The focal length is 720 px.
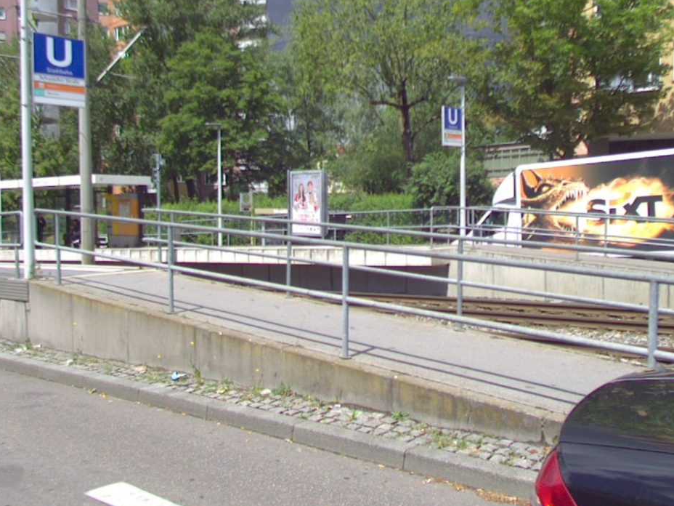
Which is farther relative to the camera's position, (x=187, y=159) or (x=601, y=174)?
(x=187, y=159)

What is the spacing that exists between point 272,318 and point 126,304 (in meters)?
1.77

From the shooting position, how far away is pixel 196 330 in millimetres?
6843

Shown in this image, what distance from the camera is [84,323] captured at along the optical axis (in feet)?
27.3

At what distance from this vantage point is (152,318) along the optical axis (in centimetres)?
740

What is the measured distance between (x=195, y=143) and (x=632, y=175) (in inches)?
1393

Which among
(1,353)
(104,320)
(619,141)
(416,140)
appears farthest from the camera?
(416,140)

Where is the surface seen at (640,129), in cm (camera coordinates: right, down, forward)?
(961, -382, 2284)

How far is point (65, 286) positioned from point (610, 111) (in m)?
19.4

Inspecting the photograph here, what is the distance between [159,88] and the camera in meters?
52.3

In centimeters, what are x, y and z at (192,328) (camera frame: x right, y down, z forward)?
(-138, 70, 694)

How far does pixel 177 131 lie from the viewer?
49.3 metres

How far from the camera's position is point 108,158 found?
189ft

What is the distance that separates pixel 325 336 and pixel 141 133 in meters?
48.1

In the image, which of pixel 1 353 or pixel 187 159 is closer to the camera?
pixel 1 353

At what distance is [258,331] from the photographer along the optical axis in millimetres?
6802

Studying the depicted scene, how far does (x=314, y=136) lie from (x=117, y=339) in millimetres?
55301

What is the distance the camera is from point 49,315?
8859 millimetres

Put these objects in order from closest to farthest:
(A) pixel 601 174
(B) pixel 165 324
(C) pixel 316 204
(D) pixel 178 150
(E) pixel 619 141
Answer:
(B) pixel 165 324 < (A) pixel 601 174 < (C) pixel 316 204 < (E) pixel 619 141 < (D) pixel 178 150

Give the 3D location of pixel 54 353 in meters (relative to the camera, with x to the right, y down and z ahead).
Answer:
(-3.38, 1.16, 8.68)

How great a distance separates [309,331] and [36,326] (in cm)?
422

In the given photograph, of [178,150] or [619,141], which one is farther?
[178,150]

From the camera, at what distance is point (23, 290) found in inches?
367
